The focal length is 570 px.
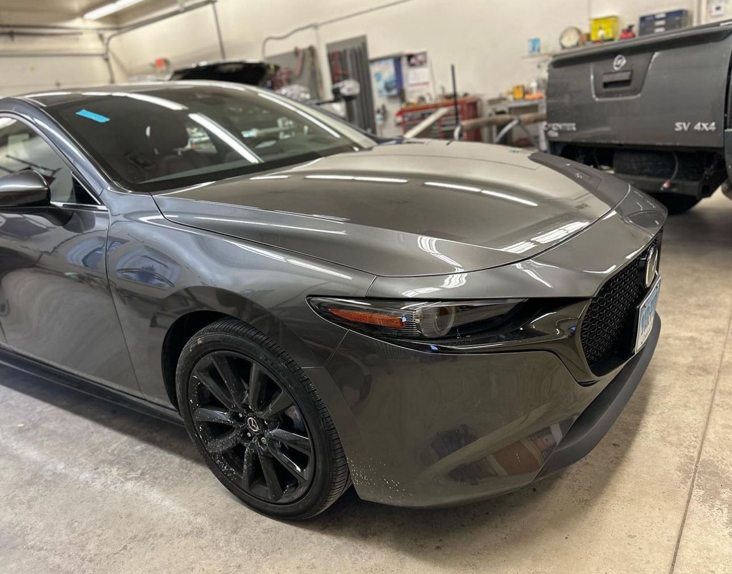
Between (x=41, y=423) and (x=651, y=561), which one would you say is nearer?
(x=651, y=561)

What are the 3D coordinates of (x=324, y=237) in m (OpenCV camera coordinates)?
(-0.10, -0.11, 1.31)

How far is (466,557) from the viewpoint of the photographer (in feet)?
4.43

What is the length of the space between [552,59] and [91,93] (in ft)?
8.28

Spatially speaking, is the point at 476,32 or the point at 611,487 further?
the point at 476,32

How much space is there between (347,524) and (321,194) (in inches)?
34.7

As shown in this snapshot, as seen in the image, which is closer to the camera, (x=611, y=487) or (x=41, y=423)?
(x=611, y=487)

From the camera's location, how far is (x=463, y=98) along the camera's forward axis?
26.4 ft

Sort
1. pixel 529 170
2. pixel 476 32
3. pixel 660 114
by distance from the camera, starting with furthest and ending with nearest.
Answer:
pixel 476 32 → pixel 660 114 → pixel 529 170

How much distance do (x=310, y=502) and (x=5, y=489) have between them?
44.4 inches

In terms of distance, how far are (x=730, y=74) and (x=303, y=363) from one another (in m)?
2.34

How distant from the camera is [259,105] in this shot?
8.23 ft

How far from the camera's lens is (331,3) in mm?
9562

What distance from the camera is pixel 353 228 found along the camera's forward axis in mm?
1315

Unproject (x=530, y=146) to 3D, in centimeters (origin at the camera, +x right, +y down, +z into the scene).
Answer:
(227, -194, 789)

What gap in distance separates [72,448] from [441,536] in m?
1.37

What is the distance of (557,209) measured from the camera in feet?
4.82

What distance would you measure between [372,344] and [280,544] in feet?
2.17

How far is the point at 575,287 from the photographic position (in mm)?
1181

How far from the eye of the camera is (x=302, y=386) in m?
1.29

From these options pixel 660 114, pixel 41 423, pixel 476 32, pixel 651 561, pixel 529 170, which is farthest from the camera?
pixel 476 32

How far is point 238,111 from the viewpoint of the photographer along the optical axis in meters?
2.38

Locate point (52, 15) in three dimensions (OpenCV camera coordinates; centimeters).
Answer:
(-705, -612, 1287)
